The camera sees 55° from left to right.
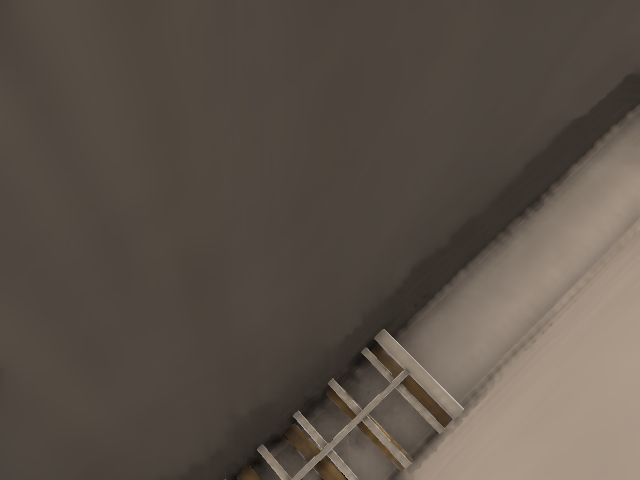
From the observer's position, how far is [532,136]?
2.157 ft

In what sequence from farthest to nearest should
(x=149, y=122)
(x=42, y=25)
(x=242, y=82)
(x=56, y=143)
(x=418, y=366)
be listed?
(x=418, y=366), (x=242, y=82), (x=149, y=122), (x=56, y=143), (x=42, y=25)

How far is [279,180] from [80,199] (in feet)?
0.377

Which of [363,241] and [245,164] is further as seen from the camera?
[363,241]

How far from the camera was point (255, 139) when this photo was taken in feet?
0.852

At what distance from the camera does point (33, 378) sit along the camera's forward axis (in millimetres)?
268

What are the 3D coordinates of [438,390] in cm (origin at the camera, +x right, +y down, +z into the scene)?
(15.8, 20.1, 81.2)

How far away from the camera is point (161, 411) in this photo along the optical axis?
0.422 m

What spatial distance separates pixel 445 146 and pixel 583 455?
0.382 m

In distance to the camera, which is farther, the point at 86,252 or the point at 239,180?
the point at 239,180

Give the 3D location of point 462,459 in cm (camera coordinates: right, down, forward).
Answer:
(6.0, 9.2, 25.6)

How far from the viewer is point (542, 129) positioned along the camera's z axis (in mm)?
669

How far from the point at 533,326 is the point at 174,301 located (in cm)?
78.7

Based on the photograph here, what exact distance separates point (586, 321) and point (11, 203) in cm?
26.6

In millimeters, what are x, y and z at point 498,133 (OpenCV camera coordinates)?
(160, -95, 545)

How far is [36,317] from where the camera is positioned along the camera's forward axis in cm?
23.7

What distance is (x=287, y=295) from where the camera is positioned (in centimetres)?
44.1

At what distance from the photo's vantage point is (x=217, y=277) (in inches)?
13.05

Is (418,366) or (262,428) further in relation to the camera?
(418,366)

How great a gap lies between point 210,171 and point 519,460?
16.5 centimetres

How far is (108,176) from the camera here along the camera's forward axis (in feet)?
0.685

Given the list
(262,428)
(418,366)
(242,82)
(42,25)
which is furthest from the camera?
(418,366)

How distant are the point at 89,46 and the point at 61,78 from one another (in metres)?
0.012
